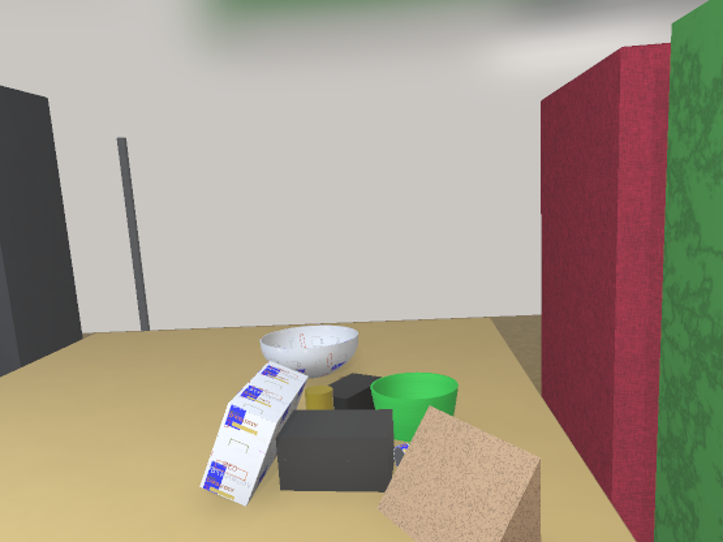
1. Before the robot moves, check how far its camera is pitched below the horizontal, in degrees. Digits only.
7
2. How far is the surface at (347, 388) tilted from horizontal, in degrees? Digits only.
1
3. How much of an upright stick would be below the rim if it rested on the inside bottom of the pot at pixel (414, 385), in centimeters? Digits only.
4.8
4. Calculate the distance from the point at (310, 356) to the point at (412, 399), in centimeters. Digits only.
25.6
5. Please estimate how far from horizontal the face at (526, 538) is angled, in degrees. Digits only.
90
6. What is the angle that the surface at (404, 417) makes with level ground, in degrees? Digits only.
79
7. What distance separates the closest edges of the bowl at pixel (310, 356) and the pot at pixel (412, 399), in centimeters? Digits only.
16.0
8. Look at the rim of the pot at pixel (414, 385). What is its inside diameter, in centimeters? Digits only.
9.5
